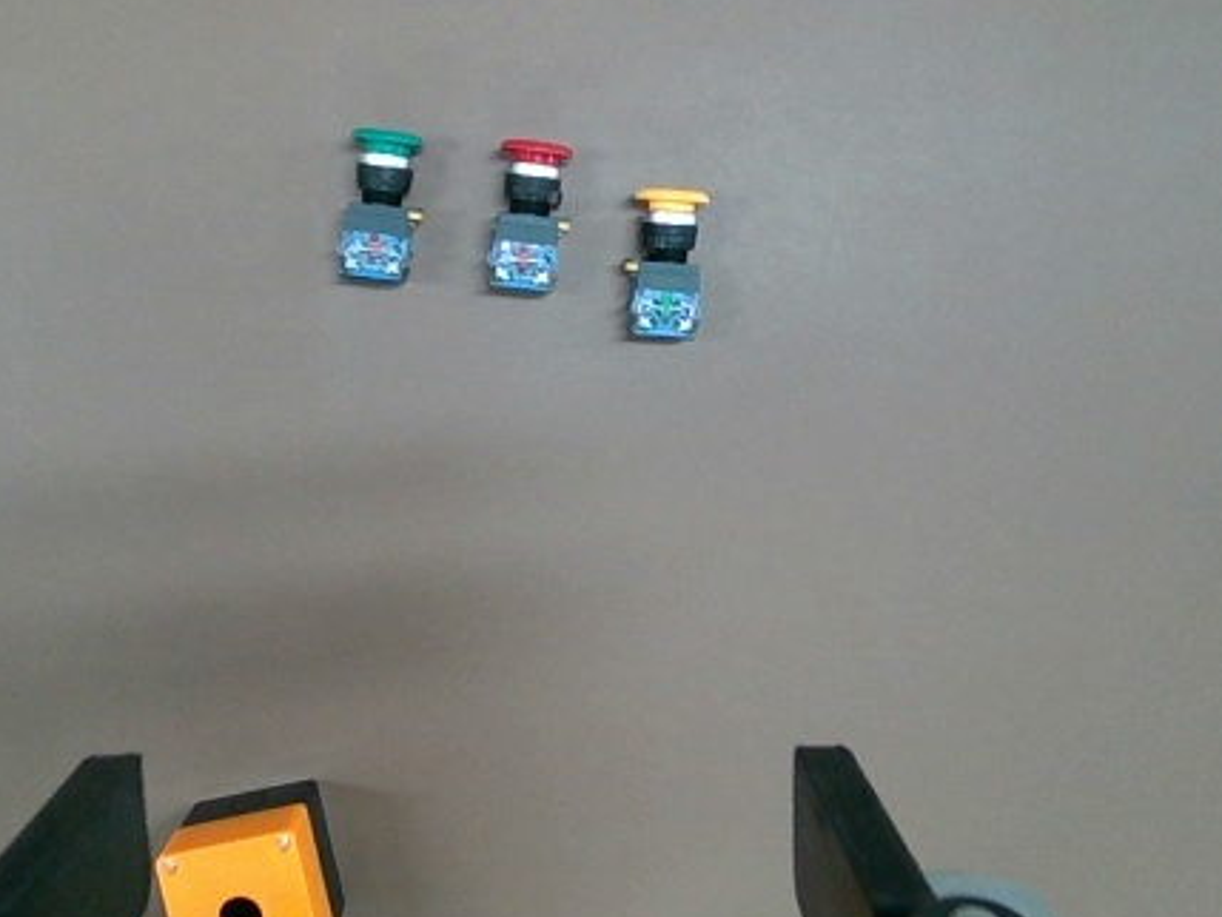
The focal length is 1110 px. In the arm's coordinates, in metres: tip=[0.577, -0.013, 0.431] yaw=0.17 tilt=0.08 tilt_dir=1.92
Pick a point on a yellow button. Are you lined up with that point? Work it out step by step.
Yellow button: at (667, 269)
Spot straight below the gripper: (527, 448)
Gap right in the image ≈ 0.074 m
Gap up in the image ≈ 0.096 m
Image right, in the arm's axes = (cos(yaw), sin(yaw)) = (cos(0.17), sin(0.17)) = (0.986, 0.169)
Image up, in the arm's axes = (-sin(yaw), cos(yaw)) = (-0.169, 0.986)
Move = gap right × image right + gap up × image up = 0.074 × (0.986, 0.169) + 0.096 × (-0.169, 0.986) = (0.057, 0.107) m
Target = tip + move = (0.577, -0.013) + (0.057, 0.107) = (0.634, 0.094) m
Length of the move = √(0.057² + 0.107²) = 0.121 m
Lined up (within 0.02 m)? 0.121 ≥ 0.02, so no
